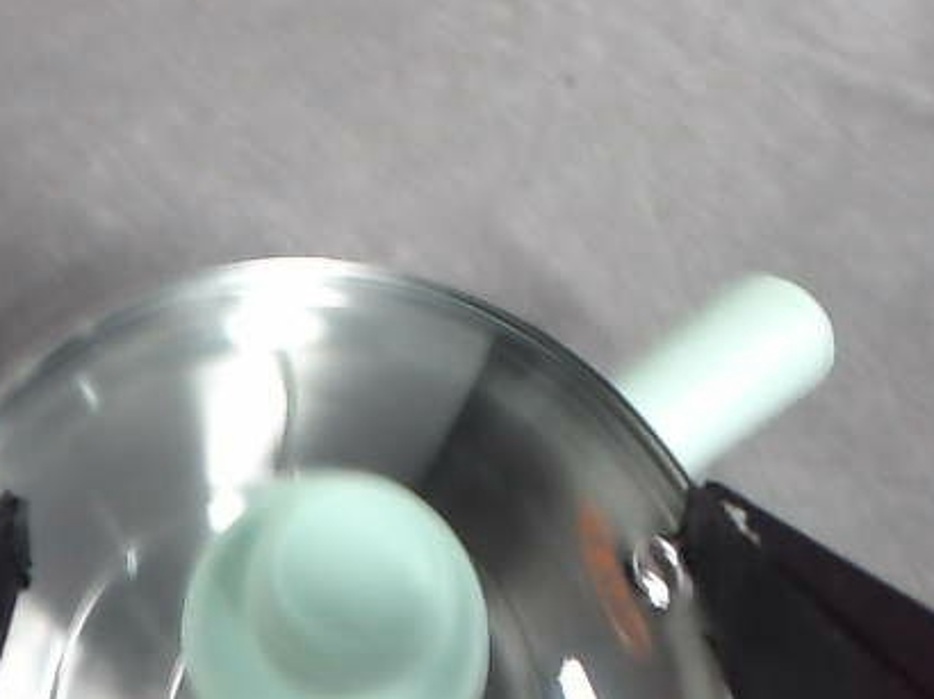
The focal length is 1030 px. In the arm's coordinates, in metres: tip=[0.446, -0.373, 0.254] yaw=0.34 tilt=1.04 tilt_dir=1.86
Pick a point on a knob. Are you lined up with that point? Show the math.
Knob: pixel (336, 638)
Going straight down, the gripper lands at: (351, 614)
Gap right in the image ≈ -0.002 m
Gap up in the image ≈ -0.002 m
Image right, in the arm's axes = (cos(yaw), sin(yaw)) = (cos(0.34), sin(0.34)) = (0.943, 0.333)
Image up, in the arm's axes = (-sin(yaw), cos(yaw)) = (-0.333, 0.943)
Move = gap right × image right + gap up × image up = -0.002 × (0.943, 0.333) + (-0.002) × (-0.333, 0.943) = (-0.001, -0.003) m
Goal = tip + move = (0.446, -0.373) + (-0.001, -0.003) = (0.445, -0.376) m
Distance to move = √((-0.001)² + (-0.003)²) = 0.003 m
Lined up (within 0.02 m)? 0.003 < 0.02, so yes
